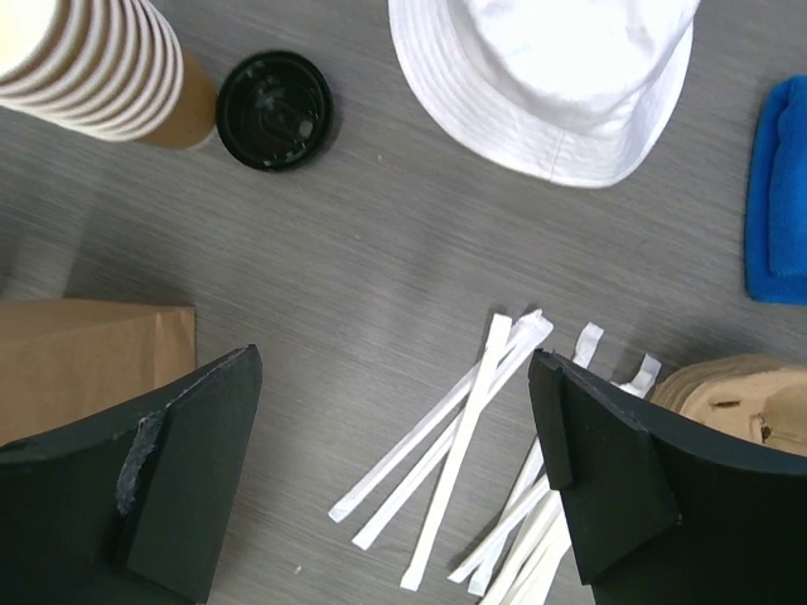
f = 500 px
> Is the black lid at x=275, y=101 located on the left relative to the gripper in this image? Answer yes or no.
yes
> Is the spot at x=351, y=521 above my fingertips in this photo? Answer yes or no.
no
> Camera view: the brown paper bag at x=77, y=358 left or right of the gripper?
left
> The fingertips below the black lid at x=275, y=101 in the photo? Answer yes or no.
yes
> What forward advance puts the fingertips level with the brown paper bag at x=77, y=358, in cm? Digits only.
5.9
